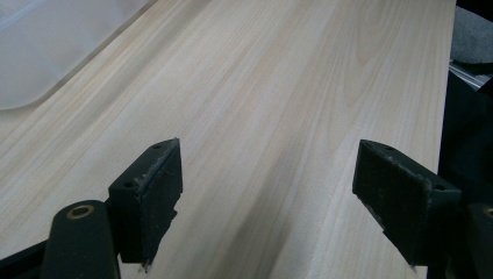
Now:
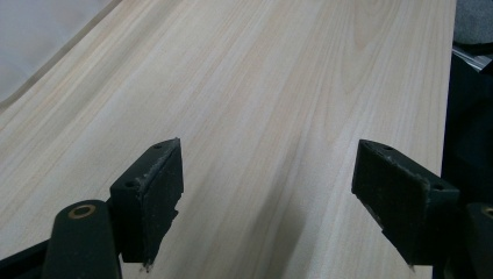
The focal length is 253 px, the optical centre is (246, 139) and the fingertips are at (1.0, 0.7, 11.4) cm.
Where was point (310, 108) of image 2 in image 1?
[314, 118]
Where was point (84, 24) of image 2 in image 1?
[109, 34]
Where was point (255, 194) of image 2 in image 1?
[261, 196]
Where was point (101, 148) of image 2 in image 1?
[121, 147]
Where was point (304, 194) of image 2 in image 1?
[306, 198]
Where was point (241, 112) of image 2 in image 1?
[250, 119]
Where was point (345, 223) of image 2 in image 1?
[345, 226]
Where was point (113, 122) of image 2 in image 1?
[132, 124]
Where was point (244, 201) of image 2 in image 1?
[251, 202]
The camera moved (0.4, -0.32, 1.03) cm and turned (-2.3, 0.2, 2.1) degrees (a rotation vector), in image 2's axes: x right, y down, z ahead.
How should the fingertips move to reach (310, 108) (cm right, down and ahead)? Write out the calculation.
In image 1: (314, 118)
Lens distortion: small
With the camera's turn undone = (314, 118) rotated by (2.3, -0.2, -2.1) degrees = (312, 105)
Shift in y = 105 − 108 = -3 px, too small to triangulate
Depth by eye ≈ 15.4 cm
Right of the camera = (x − centre x) × depth / focal length = (310 − 246) × 15.4 / 253 = 3.9 cm
Down from the camera = (y − centre y) × depth / focal length = (108 − 139) × 15.4 / 253 = -1.9 cm
Offset = (right, down, depth) − fingertips = (3.9, -1.9, 15.4) − (1.0, 0.7, 11.4) = (2.9, -2.6, 4.0) cm
Between the fingers? no
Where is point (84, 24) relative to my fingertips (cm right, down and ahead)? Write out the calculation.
In image 1: (109, 34)
Lens distortion: small
With the camera's turn undone = (109, 34) rotated by (2.3, -0.2, -2.1) degrees = (101, 27)
Shift in x = 101 − 84 = 17 px
Pixels from centre = 101 − 246 = -145 px
Depth = (focal length × move right − pixels from centre × move ahead) / shift = (253 × 0.4 − (-145) × 1.03) / 17 = (101.2 − (-149.35)) / 17 = 250.55 / 17 = 14.7 cm
Right of the camera = (x − centre x) × depth / focal length = (84 − 246) × 14.7 / 253 = -9.4 cm
Down from the camera = (y − centre y) × depth / focal length = (24 − 139) × 14.7 / 253 = -6.7 cm
Offset = (right, down, depth) − fingertips = (-9.4, -6.7, 14.7) − (1.0, 0.7, 11.4) = (-10.4, -7.4, 3.3) cm
Between the fingers? no
